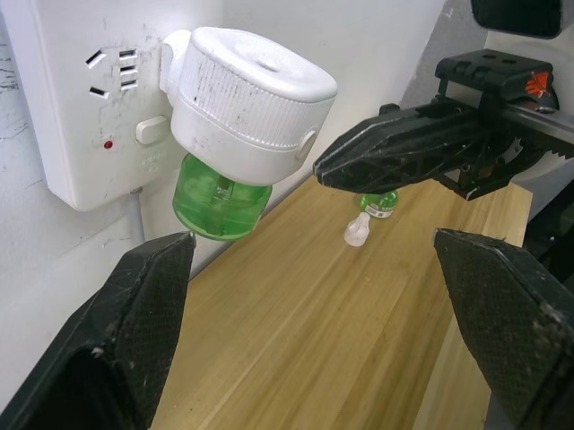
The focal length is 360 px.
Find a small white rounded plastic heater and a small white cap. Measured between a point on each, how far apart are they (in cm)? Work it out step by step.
Small white rounded plastic heater: pixel (252, 103), depth ≈ 11.3 cm
Small white cap: pixel (357, 228), depth ≈ 41.4 cm
Gap in the image plane ≈ 10.9 cm
Depth gap = 41.4 - 11.3 = 30.1 cm
Total distance = √(gap in the image plane² + depth gap²) = √(10.9² + 30.1²) = 32.0 cm
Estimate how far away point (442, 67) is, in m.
0.153
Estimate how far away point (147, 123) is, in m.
0.160
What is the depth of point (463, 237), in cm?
9.2
